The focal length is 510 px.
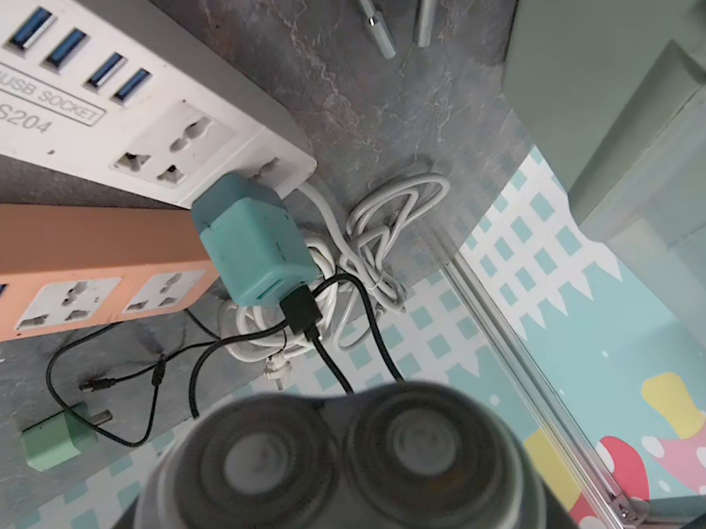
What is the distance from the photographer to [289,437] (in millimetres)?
69

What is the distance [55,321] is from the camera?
0.22m

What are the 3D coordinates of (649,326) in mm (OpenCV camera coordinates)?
(332, 62, 588)

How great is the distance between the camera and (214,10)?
0.556ft

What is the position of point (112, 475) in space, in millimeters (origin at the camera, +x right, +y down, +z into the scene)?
(-326, 264, 703)

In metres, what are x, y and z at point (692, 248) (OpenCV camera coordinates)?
(0.161, -0.008, 0.246)

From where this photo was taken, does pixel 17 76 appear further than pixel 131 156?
No

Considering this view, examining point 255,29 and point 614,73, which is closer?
point 255,29

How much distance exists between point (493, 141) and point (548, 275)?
0.999 feet

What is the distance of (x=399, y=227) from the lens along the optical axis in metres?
0.47

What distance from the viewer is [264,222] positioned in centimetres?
19.8

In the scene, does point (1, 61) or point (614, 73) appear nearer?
point (1, 61)

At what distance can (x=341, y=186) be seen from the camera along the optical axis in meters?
0.35

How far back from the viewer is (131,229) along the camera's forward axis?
231mm

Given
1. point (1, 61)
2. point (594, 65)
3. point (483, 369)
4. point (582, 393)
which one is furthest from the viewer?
point (483, 369)

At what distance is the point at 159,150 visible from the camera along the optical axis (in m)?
0.17

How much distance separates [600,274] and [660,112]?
0.47 meters

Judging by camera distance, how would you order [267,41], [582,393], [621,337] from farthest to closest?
[582,393]
[621,337]
[267,41]

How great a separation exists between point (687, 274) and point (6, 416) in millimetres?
428

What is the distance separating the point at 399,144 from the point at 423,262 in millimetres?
374

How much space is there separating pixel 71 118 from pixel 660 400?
68.5 centimetres

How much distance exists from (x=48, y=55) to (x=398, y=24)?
16.1cm

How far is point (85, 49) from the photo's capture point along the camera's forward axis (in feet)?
0.40
